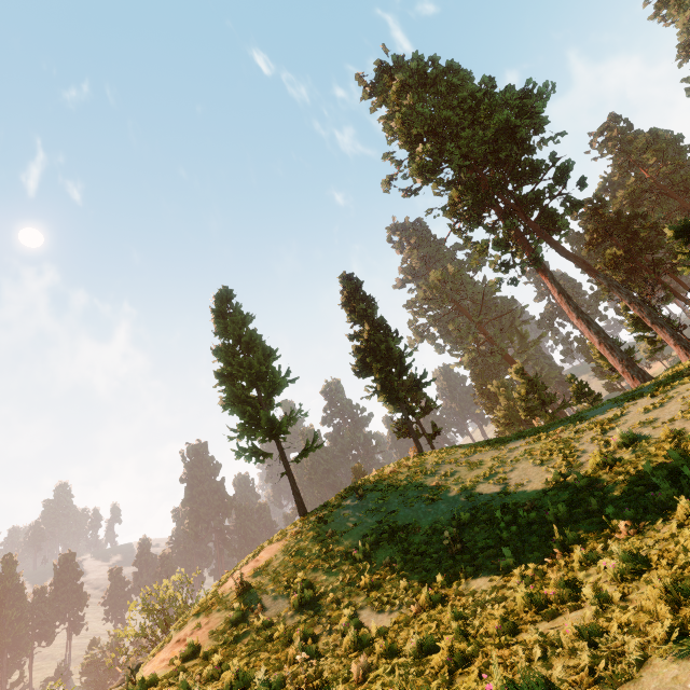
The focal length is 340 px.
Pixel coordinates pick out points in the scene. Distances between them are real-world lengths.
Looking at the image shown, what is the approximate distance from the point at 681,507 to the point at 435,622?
533 centimetres

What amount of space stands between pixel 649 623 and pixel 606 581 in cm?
235

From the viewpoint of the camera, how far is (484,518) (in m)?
11.6

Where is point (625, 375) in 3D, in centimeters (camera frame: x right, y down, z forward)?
(2002, 219, 2459)

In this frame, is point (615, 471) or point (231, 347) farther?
point (231, 347)

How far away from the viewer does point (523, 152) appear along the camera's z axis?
30234mm

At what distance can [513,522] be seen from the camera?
10609mm

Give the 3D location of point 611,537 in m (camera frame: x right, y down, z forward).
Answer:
(5.66, 4.08, 7.31)

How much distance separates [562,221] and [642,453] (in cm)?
2982

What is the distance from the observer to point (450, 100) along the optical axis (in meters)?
34.6

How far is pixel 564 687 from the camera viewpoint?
138 inches

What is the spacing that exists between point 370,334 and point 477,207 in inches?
584

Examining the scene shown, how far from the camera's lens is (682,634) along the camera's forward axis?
131 inches

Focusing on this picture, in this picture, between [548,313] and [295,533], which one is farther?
[548,313]

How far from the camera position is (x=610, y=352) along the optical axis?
2528 cm

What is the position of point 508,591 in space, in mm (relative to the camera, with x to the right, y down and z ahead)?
(3593, 5420, 7590)

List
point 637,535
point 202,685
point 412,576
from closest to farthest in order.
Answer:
point 637,535 → point 202,685 → point 412,576

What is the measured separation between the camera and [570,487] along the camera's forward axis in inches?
416

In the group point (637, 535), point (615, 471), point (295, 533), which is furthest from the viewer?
point (295, 533)

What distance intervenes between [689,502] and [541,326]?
78.0 metres

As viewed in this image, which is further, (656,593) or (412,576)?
(412,576)

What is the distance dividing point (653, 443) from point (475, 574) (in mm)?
6454

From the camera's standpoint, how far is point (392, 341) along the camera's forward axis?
26.8m
